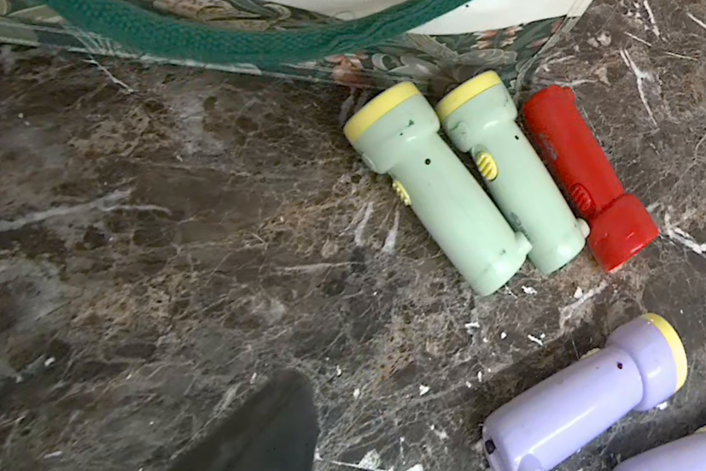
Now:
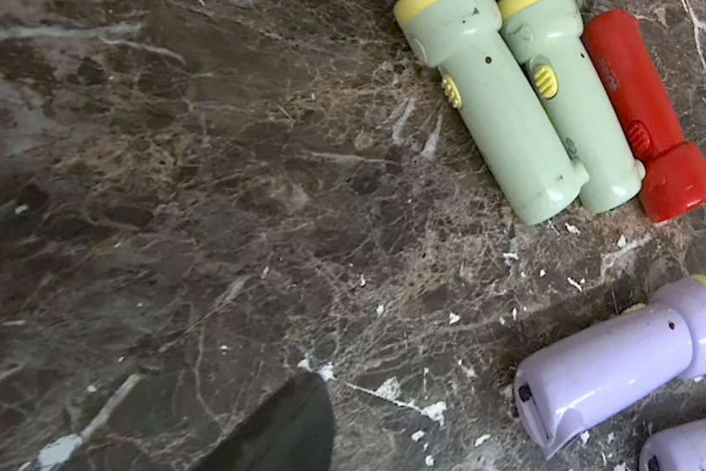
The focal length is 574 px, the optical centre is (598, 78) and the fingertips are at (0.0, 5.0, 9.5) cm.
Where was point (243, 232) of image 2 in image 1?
[232, 347]
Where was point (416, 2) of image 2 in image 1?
[360, 124]
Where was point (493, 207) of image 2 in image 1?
[453, 285]
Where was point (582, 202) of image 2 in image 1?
[534, 265]
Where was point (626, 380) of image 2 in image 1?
[580, 422]
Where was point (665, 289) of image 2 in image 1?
[618, 331]
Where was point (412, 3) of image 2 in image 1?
[357, 125]
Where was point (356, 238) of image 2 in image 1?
[330, 334]
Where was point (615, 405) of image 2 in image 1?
[573, 445]
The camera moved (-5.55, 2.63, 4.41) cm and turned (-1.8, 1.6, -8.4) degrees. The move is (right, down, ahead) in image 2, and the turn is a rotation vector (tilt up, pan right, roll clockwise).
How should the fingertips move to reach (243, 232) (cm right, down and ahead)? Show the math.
Same point in image 1: (232, 347)
Lens distortion: small
Corrected for the turn = (232, 347) rotated by (1.8, -1.6, 8.4) degrees = (179, 273)
Parallax in x = 179 - 243 = -64 px
Pixels from centre = 179 - 598 = -419 px
Depth = (focal length × move right - pixels from centre × move ahead) / parallax = (574 × (-5.55) - (-419) × 4.41) / (-64) = (-3185.7 - (-1847.79)) / (-64) = -1337.91 / (-64) = 20.9 cm
Right of the camera ≈ -12.9 cm
Down from the camera ≈ 5.2 cm
Offset = (right, down, depth) - fingertips = (-12.9, 5.2, 20.9) - (0.0, 5.0, 9.5) = (-12.9, 0.2, 11.4) cm
Between the fingers? no
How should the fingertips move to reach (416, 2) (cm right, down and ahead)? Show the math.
Same point in image 1: (360, 124)
Lens distortion: small
Corrected for the turn = (360, 124) rotated by (1.8, -1.6, 8.4) degrees = (338, 70)
Parallax in x = 338 - 416 = -78 px
Pixels from centre = 338 - 598 = -260 px
Depth = (focal length × move right - pixels from centre × move ahead) / parallax = (574 × (-5.55) - (-260) × 4.41) / (-78) = (-3185.7 - (-1146.6)) / (-78) = -2039.1 / (-78) = 26.1 cm
Right of the camera ≈ -8.3 cm
Down from the camera ≈ -3.2 cm
Offset = (right, down, depth) - fingertips = (-8.3, -3.2, 26.1) - (0.0, 5.0, 9.5) = (-8.3, -8.2, 16.6) cm
Between the fingers? no
